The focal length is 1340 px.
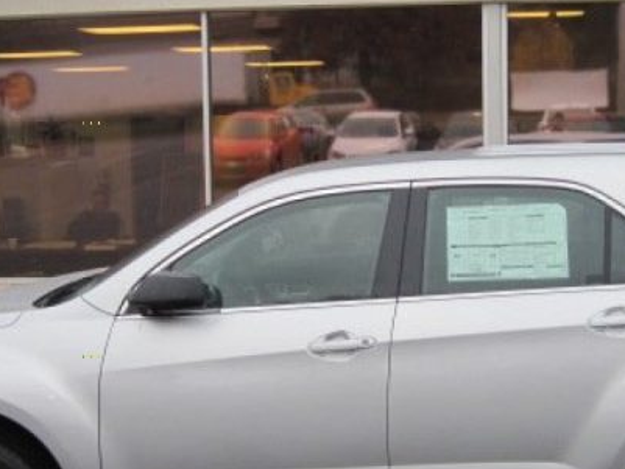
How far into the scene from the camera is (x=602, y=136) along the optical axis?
434 inches

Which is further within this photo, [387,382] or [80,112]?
[80,112]

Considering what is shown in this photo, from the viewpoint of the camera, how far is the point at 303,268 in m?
5.10

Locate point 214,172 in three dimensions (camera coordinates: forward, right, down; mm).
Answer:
(11658, -841, -535)

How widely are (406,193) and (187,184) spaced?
6778 millimetres

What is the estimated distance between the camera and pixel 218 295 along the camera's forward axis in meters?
5.10

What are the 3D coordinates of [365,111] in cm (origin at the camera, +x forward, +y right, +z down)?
(1144, 45, -104)

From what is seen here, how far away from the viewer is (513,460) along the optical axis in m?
4.80

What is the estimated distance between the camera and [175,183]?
1177 centimetres

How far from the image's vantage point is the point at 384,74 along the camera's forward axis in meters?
11.3

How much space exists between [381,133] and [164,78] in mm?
1925

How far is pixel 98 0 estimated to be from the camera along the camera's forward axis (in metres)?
11.5

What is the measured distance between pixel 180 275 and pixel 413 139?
6593mm

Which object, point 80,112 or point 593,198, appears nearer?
point 593,198

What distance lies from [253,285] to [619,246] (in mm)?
1380

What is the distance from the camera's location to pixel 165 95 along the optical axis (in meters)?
11.7

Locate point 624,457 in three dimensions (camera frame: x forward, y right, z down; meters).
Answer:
(4.73, 1.11, 0.80)

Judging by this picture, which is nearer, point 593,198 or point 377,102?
point 593,198

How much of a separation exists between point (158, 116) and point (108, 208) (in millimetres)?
936

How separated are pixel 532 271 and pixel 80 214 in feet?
25.0

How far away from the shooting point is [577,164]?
509cm
